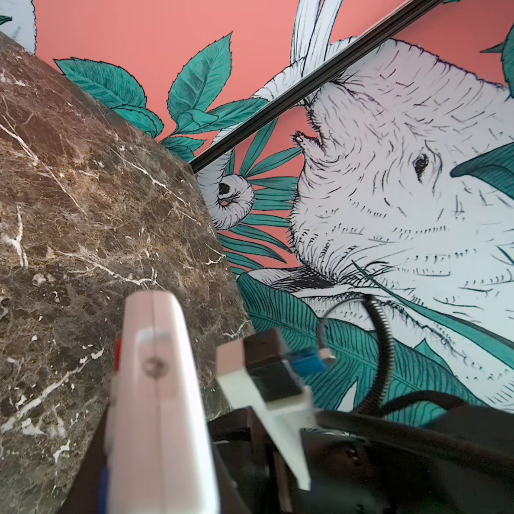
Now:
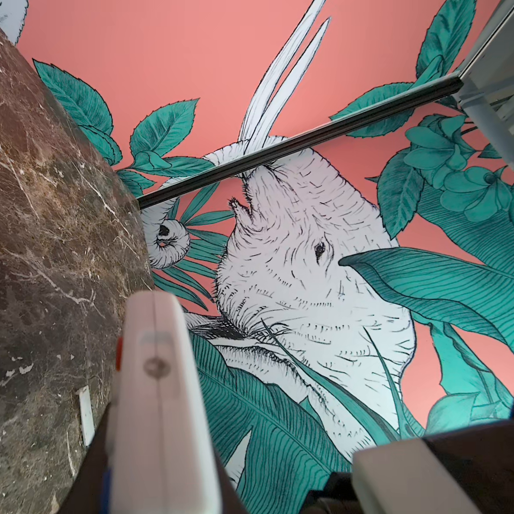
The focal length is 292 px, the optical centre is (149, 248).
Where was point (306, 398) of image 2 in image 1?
[423, 341]
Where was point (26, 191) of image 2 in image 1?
[69, 191]
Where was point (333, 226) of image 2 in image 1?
[437, 130]
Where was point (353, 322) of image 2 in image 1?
[482, 243]
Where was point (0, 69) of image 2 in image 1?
[23, 83]
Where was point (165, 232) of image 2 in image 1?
[226, 190]
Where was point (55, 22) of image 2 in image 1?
[63, 13]
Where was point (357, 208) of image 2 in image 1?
[472, 96]
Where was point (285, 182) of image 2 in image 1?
[361, 94]
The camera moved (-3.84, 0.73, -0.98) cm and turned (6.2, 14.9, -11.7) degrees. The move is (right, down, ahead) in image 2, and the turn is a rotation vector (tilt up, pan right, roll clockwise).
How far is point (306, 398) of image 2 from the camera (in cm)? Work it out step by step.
In image 1: (423, 341)
Lens distortion: small, but non-square pixels can throw off triangulation
Depth by eye ≈ 73.2 cm
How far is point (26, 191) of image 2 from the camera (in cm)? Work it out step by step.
In image 1: (69, 191)
Lens distortion: small
With the camera's turn undone = (69, 191) rotated by (-6.2, -14.9, 11.7) degrees = (-6, 194)
Disparity in x = -6 - 26 = -32 px
Pixels from centre = -6 - 149 = -155 px
Depth = (focal length * move right - pixels from centre * move ahead) / disparity = (292 * (-3.84) - (-155) * (-0.98)) / (-32) = (-1121.28 - 151.9) / (-32) = -1273.18 / (-32) = 39.8 cm
